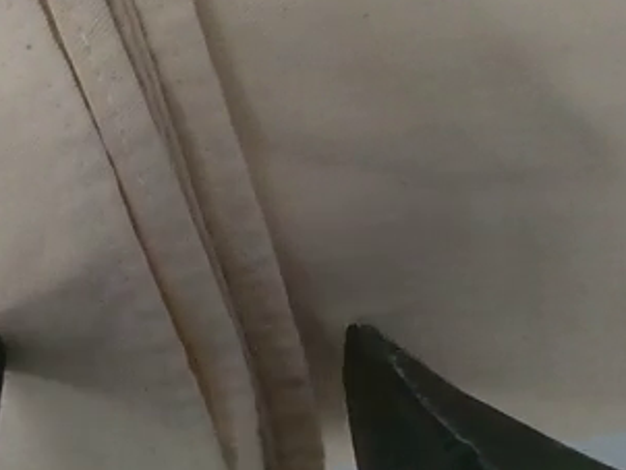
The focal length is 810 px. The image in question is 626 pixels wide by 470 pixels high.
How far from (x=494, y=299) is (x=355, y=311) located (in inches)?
1.02

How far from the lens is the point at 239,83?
14.1cm

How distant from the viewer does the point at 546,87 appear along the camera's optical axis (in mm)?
138

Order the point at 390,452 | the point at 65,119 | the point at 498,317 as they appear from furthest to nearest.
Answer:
the point at 498,317 > the point at 65,119 > the point at 390,452

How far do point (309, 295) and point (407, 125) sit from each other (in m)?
0.038

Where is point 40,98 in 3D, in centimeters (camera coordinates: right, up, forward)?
(-4.8, 2.4, 13.8)

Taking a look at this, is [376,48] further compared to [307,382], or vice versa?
[307,382]

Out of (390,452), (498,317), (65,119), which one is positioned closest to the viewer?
(390,452)

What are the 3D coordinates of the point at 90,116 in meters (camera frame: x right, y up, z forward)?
(-0.039, 0.021, 0.138)

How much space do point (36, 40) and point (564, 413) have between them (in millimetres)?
123

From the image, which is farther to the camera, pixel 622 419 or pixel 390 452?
pixel 622 419

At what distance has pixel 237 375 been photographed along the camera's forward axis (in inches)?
6.03

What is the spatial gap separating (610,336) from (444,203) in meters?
0.042

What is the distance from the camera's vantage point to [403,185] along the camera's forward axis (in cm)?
14.7

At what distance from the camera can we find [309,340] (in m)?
0.162

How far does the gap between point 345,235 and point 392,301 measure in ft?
0.056

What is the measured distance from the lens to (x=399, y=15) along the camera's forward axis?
0.134 metres

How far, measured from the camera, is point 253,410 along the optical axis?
0.508ft

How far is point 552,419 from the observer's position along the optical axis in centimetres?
16.7

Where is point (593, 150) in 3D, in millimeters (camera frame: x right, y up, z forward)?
(47, 14, 142)

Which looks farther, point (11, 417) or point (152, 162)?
point (11, 417)

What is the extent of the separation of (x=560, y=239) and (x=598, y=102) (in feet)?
0.084

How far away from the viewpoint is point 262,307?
0.503 ft
